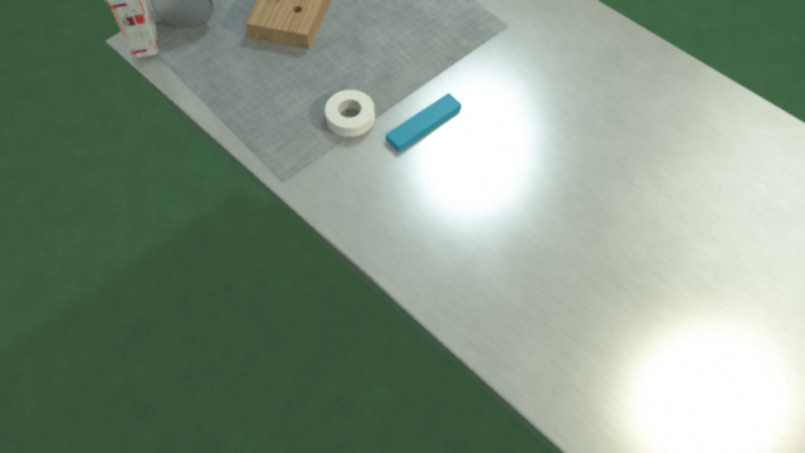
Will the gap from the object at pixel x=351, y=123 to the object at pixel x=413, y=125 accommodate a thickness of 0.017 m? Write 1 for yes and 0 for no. 1
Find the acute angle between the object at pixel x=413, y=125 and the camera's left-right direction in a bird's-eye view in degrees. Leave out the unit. 40
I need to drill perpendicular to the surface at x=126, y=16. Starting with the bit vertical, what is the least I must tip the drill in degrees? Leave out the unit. 90
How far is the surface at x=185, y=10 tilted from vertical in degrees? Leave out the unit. 0
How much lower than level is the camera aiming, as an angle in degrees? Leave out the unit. 59
